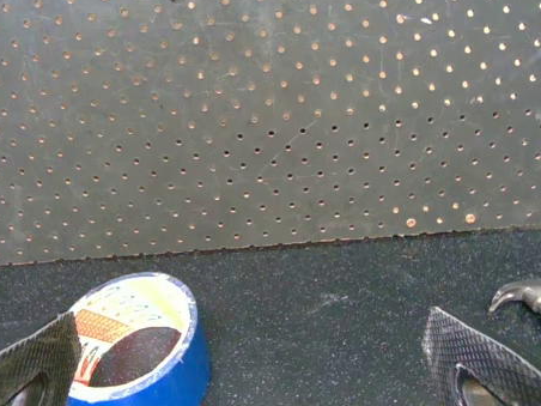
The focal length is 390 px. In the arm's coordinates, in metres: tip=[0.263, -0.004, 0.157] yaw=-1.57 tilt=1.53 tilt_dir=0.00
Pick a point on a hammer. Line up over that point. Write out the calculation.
Hammer: pixel (539, 292)
Where the gripper would land: below the image
Gap right in the image ≈ 0.181 m
Gap up in the image ≈ 0.125 m
Image right, in the arm's axes = (cos(yaw), sin(yaw)) = (cos(-1.57), sin(-1.57)) = (0.001, -1.000)
Image up, in the arm's axes = (-sin(yaw), cos(yaw)) = (1.000, 0.001)
Move = gap right × image right + gap up × image up = 0.181 × (0.001, -1.000) + 0.125 × (1.000, 0.001) = (0.125, -0.181) m
Goal = tip + move = (0.263, -0.004) + (0.125, -0.181) = (0.388, -0.185) m
Length of the move = √(0.125² + (-0.181)²) = 0.220 m
Lined up before the move (within 0.02 m)? 0.220 ≥ 0.02, so no
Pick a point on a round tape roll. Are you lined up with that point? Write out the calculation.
Round tape roll: pixel (132, 322)
Where the gripper would land: below the image
Gap right in the image ≈ -0.102 m
Gap up in the image ≈ 0.124 m
Image right, in the arm's axes = (cos(yaw), sin(yaw)) = (cos(-1.57), sin(-1.57)) = (0.001, -1.000)
Image up, in the arm's axes = (-sin(yaw), cos(yaw)) = (1.000, 0.001)
Move = gap right × image right + gap up × image up = -0.102 × (0.001, -1.000) + 0.124 × (1.000, 0.001) = (0.124, 0.102) m
Goal = tip + move = (0.263, -0.004) + (0.124, 0.102) = (0.387, 0.098) m
Length of the move = √(0.124² + 0.102²) = 0.161 m
Lined up (within 0.02 m)? 0.161 ≥ 0.02, so no
